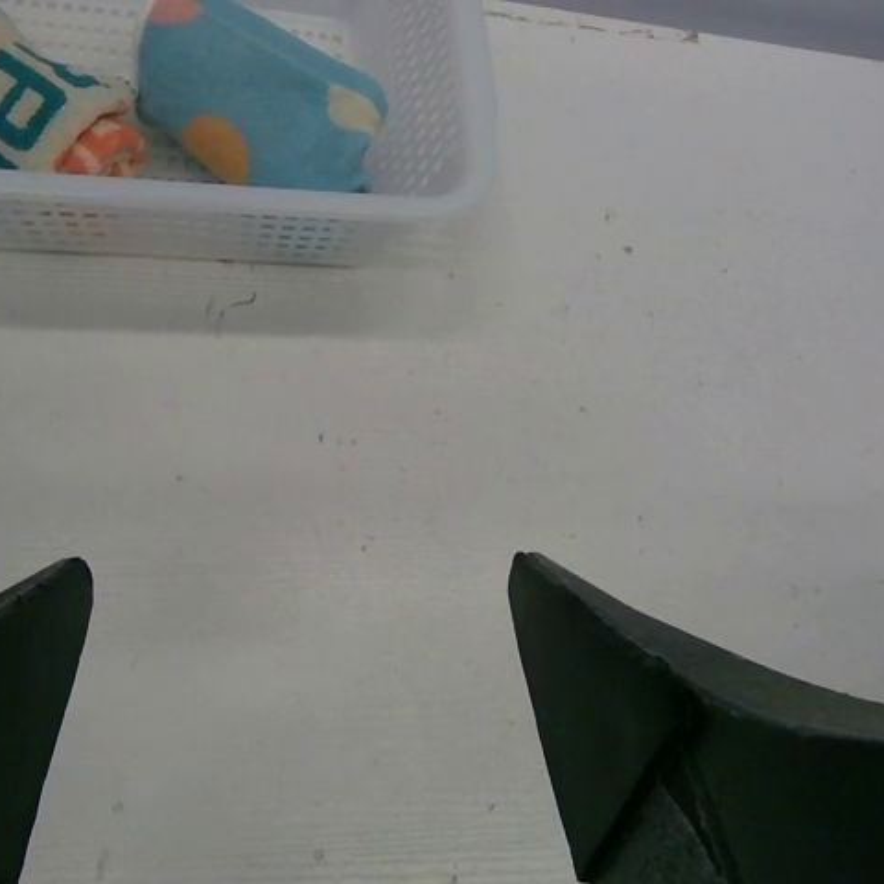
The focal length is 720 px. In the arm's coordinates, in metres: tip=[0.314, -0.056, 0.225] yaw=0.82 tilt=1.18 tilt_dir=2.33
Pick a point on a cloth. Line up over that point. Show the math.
Cloth: at (269, 111)
Spot straight below the gripper: (250, 643)
Offset right in the image ≈ -0.004 m
Offset up in the image ≈ 0.261 m
Image right, in the arm's axes = (cos(yaw), sin(yaw)) = (cos(0.82), sin(0.82)) = (0.682, 0.731)
Image up, in the arm's axes = (-sin(yaw), cos(yaw)) = (-0.731, 0.682)
Move = offset right * image right + offset up * image up = -0.004 * (0.682, 0.731) + 0.261 * (-0.731, 0.682) = (-0.194, 0.175) m
Target = tip + move = (0.314, -0.056) + (-0.194, 0.175) = (0.120, 0.119) m
Length of the move = sqrt((-0.194)^2 + 0.175^2) = 0.261 m
Lined up to begin with (within 0.02 m)? 0.261 >= 0.02, so no
